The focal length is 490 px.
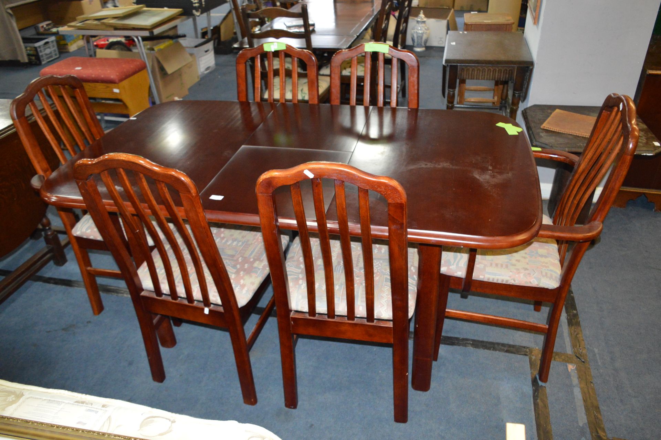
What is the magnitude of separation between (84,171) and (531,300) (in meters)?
1.77

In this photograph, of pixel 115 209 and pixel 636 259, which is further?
pixel 636 259

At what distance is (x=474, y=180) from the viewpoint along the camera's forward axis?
1524mm

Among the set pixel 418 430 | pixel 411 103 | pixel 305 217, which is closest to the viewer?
pixel 305 217

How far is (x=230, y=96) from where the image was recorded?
13.9 ft

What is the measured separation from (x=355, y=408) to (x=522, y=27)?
4589 mm

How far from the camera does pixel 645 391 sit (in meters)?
1.69

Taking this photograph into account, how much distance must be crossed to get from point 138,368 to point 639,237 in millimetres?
2365

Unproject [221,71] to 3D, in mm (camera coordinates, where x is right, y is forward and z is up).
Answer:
(-1083, 4836, 1474)

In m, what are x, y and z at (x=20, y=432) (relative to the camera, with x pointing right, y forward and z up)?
(-0.51, 0.80, -0.35)

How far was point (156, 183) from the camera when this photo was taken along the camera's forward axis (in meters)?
1.23

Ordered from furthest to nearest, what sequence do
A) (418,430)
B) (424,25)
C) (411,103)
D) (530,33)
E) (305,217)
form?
1. (424,25)
2. (530,33)
3. (411,103)
4. (418,430)
5. (305,217)

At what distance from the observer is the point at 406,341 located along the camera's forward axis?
4.73ft

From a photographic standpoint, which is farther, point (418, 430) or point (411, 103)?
point (411, 103)

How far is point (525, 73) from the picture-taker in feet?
8.32

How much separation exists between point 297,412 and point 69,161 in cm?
122

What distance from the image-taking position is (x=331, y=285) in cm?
137

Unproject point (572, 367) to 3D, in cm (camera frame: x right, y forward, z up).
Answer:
(88, 179, -54)

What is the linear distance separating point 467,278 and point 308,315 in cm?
54

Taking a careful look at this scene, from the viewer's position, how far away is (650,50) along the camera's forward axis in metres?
2.48

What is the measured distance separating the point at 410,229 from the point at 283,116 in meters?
1.00

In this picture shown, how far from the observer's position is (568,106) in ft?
8.20

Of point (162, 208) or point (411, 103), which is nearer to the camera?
point (162, 208)
